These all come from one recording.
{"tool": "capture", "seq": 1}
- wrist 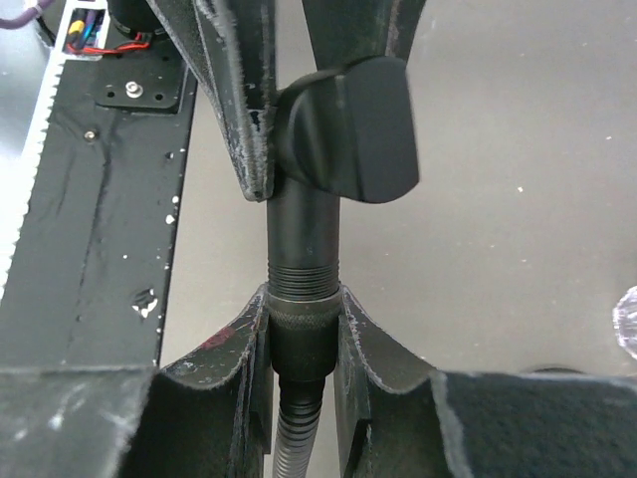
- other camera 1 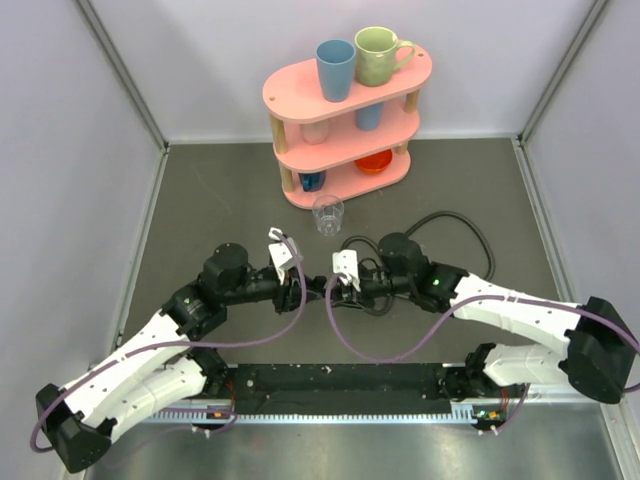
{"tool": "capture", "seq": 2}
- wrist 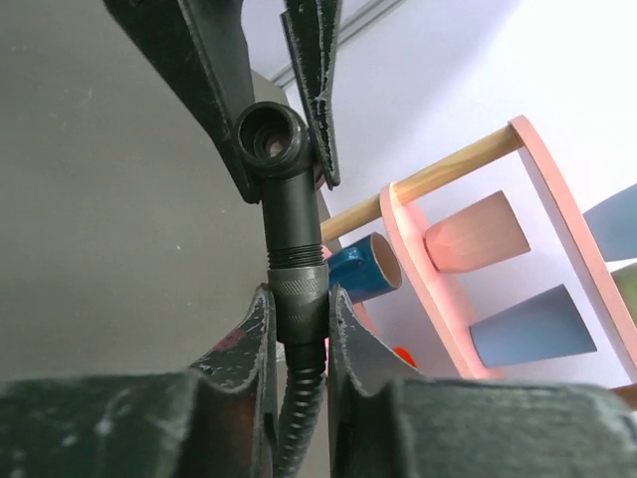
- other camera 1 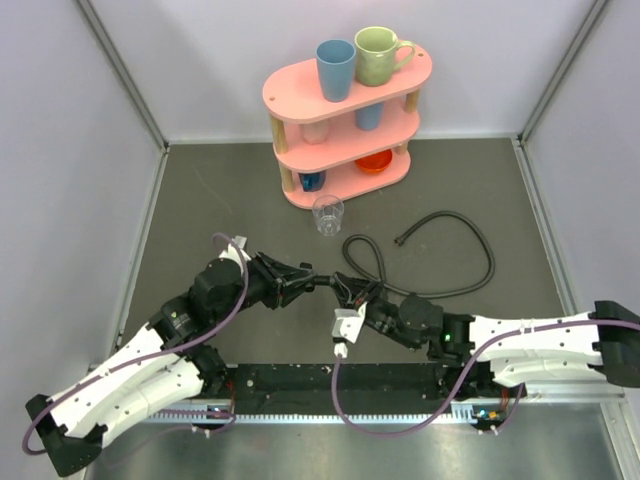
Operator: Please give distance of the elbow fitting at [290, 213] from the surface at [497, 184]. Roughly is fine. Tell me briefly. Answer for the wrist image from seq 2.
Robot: I get 65 cm.
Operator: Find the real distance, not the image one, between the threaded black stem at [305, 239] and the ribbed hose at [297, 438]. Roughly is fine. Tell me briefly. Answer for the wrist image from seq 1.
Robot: About 7 cm.
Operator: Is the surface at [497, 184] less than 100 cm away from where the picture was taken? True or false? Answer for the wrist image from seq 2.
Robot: True
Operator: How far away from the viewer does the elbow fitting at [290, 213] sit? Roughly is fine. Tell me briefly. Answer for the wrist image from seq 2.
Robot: 13 cm.
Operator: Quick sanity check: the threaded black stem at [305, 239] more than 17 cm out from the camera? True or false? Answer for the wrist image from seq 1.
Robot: False
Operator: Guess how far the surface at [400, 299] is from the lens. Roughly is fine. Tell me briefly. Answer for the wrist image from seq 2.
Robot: Around 77 cm.
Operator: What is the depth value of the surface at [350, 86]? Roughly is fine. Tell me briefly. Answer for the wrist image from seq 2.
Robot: About 84 cm from the camera.
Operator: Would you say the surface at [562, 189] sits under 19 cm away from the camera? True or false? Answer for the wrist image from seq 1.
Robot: False
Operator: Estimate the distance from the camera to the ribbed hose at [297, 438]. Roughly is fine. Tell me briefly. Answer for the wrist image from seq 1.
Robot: It's roughly 13 cm from the lens.
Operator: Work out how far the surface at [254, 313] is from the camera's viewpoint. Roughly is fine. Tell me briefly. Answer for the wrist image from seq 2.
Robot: The depth is 11 cm.
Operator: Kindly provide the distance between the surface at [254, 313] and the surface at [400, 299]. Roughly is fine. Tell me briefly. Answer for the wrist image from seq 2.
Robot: 69 cm
